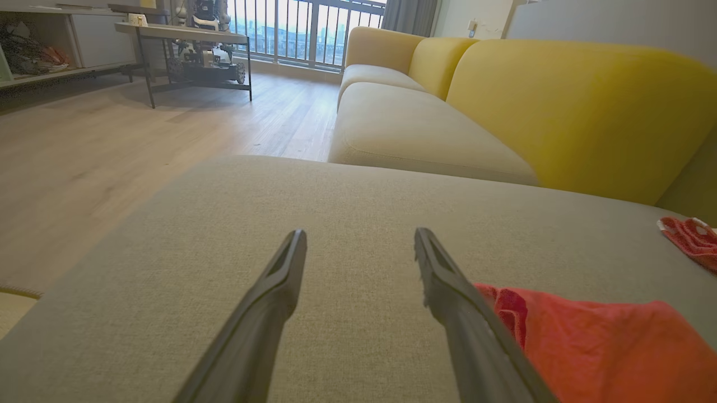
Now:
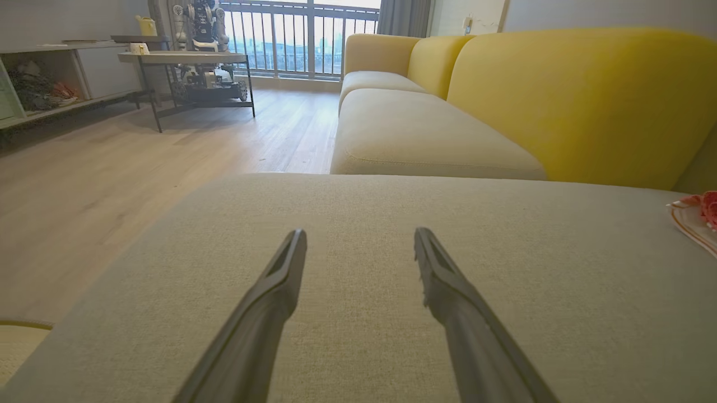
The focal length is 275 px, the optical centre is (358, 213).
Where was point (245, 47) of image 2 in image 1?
[246, 29]
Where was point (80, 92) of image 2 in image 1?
[71, 59]
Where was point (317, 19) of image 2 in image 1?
[322, 7]
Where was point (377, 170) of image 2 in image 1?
[375, 163]
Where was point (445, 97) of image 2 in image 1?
[444, 98]
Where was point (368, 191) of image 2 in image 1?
[369, 181]
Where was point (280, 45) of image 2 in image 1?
[282, 30]
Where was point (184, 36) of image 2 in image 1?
[184, 11]
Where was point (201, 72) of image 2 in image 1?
[199, 50]
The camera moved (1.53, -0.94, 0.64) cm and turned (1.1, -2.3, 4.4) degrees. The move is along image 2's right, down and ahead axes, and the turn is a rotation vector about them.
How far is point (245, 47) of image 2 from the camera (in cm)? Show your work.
Same point in image 1: (246, 29)
Lens distortion: small
Corrected for the turn = (246, 29) rotated by (-1.1, 2.3, -4.4) degrees = (247, 48)
Parallax in x = 247 − 245 = 2 px, too small to triangulate
Estimated depth ≈ 358.7 cm
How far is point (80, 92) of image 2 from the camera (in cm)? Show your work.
Same point in image 1: (71, 59)
Lens distortion: too large to triangulate
Estimated depth ≈ 176.8 cm
